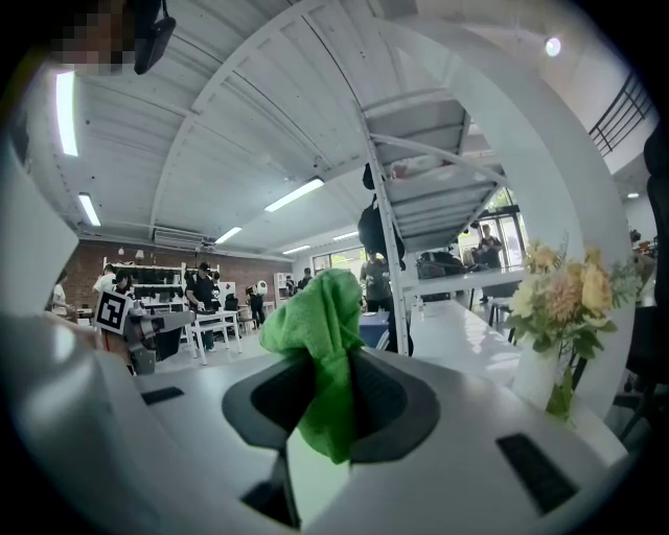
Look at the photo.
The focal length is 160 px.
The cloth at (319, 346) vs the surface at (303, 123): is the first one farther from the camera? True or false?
False
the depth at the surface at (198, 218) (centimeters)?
282.0
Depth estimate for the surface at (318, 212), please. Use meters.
3.724
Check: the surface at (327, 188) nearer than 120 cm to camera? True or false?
False
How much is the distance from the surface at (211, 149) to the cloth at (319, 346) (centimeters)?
264.2
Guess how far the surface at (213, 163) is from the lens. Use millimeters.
1652
